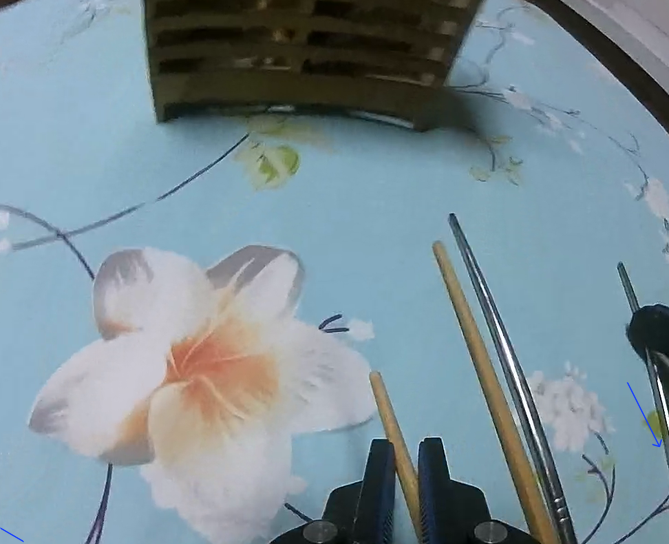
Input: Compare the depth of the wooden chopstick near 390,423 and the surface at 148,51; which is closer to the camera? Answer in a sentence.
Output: For the wooden chopstick near 390,423 versus the surface at 148,51, closer to the camera is the wooden chopstick near 390,423.
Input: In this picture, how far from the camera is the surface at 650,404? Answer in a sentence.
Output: In camera coordinates, the surface at 650,404 has a depth of 5.7 inches.
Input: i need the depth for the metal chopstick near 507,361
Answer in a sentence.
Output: The estimated depth of the metal chopstick near 507,361 from the camera is 5.7 inches.
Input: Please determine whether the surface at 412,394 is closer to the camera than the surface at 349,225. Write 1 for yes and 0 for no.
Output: 1
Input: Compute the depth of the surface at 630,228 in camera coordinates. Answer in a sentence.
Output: The camera sees the surface at 630,228 at a depth of 8.3 inches.
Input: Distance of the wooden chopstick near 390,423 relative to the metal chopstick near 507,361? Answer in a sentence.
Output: The actual distance between the metal chopstick near 507,361 and the wooden chopstick near 390,423 is close to 2.1 inches.
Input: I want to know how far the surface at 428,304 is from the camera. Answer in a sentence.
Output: As far as I can tell, the surface at 428,304 is 6.1 inches from the camera.
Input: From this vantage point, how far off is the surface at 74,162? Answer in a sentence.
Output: The estimated depth of the surface at 74,162 from the camera is 6.8 inches.
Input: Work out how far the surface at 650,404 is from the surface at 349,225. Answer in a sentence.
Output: As the crow flies, the surface at 650,404 to the surface at 349,225 is 6.1 inches.
